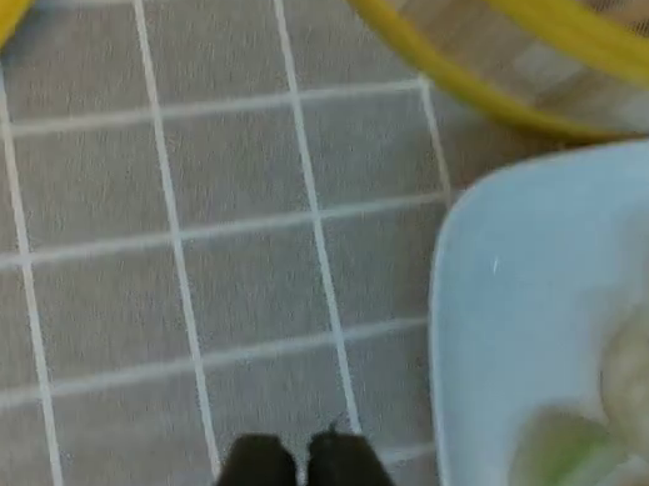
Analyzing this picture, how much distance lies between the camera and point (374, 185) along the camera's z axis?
38.3 cm

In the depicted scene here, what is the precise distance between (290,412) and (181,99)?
0.109 m

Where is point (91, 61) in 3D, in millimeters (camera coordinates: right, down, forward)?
(-76, -59, 364)

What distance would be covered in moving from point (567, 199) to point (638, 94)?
44mm

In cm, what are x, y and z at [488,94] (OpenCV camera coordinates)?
(5.6, -5.1, 38.6)

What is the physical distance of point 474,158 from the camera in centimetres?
39.5

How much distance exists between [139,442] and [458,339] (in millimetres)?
105

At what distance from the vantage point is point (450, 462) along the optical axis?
1.130 feet

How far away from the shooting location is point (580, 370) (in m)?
0.379

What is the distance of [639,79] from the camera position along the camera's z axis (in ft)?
1.135

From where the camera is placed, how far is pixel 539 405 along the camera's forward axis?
37.1cm

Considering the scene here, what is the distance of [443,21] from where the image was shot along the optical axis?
366 mm

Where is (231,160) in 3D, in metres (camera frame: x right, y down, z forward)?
(-0.031, -0.027, 0.371)

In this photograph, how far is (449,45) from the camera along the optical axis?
37.5cm

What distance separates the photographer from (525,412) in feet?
1.213

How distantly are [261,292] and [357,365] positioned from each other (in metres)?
0.039

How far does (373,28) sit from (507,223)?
0.083m

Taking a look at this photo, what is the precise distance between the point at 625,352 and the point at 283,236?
119 mm
